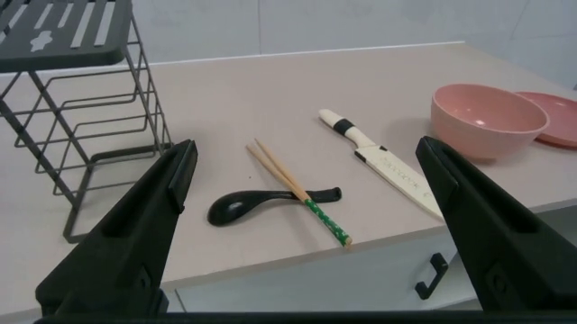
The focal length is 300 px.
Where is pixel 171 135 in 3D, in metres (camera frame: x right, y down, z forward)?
(-0.190, -0.053, 0.488)

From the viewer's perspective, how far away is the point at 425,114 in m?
0.54

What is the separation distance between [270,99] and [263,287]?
1.179 feet

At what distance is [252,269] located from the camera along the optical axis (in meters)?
0.31

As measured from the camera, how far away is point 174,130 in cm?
50.0

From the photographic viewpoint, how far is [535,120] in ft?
1.39

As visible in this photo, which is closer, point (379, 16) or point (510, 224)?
point (510, 224)

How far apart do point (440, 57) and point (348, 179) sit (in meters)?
0.59

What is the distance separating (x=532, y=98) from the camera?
0.58m

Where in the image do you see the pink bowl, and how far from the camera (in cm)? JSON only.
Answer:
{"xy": [488, 119], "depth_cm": 48.2}

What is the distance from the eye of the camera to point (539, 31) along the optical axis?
96.0 centimetres

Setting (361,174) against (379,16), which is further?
(379,16)

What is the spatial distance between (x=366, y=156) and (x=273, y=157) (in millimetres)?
136

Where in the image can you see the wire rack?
(81, 107)

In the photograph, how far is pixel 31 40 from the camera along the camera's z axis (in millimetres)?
236

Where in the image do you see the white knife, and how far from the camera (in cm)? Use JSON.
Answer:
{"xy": [383, 164], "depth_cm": 42.0}

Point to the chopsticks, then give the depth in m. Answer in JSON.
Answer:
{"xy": [297, 191], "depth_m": 0.359}

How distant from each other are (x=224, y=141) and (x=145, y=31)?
0.42m

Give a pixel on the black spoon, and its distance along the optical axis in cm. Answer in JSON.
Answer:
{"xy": [243, 206], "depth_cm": 34.4}

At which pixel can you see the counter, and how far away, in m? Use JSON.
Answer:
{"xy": [270, 99], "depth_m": 0.585}

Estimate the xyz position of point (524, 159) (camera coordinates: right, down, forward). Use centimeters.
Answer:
(36.3, -1.2, 44.9)

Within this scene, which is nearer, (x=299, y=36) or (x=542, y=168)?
(x=542, y=168)

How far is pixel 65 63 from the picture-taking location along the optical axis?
22.6 centimetres
